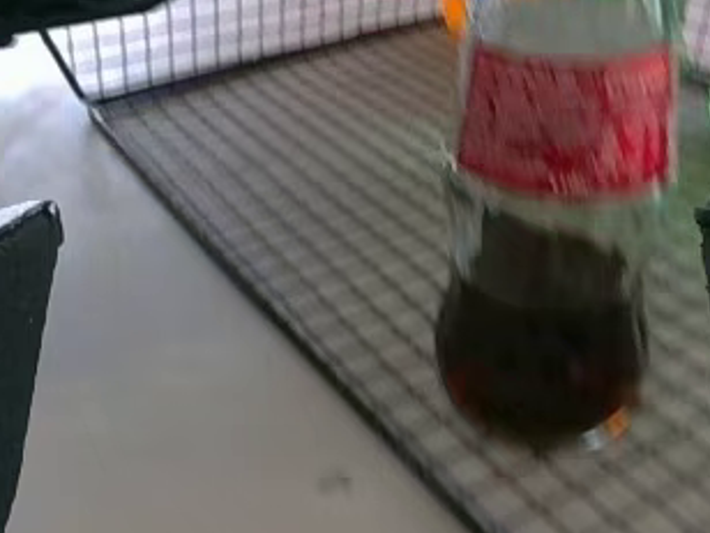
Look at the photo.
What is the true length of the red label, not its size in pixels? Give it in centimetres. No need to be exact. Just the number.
5
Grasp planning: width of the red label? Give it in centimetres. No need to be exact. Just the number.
3
